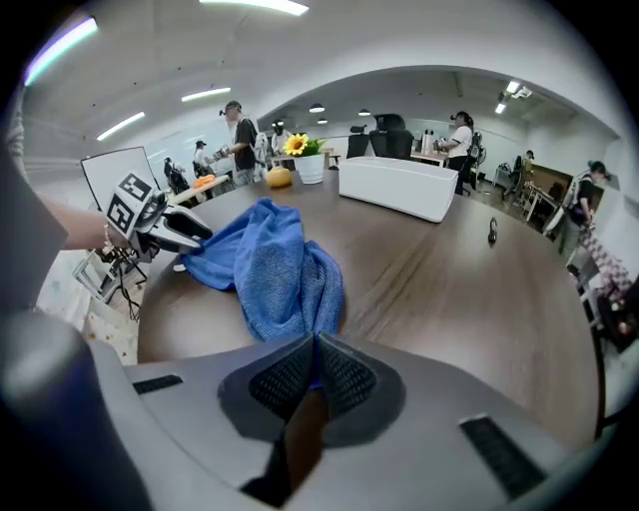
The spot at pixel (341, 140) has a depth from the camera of 244.6 cm.
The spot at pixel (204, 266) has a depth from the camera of 20.1 cm.
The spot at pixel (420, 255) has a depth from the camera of 18.3 cm.
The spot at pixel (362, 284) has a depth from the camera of 15.8 cm.
